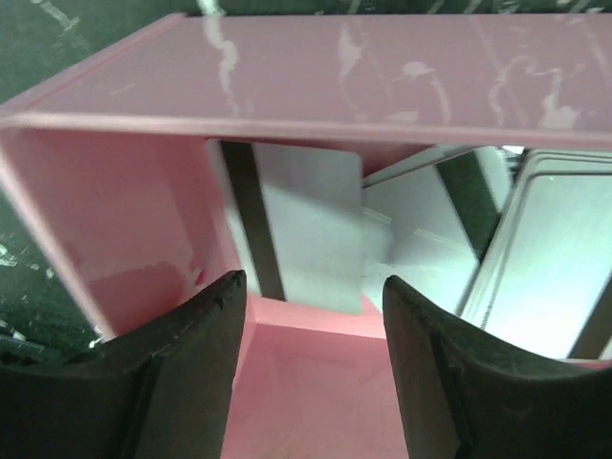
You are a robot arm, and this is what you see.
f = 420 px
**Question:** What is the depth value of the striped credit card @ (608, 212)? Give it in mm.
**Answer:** 128

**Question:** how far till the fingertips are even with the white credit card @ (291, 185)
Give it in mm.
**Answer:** 23

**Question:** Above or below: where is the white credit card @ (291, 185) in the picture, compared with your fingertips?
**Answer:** above

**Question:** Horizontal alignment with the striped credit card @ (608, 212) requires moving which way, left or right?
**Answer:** right

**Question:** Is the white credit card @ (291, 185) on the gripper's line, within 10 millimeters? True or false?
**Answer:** false

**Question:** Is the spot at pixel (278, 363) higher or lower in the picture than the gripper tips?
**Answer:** lower

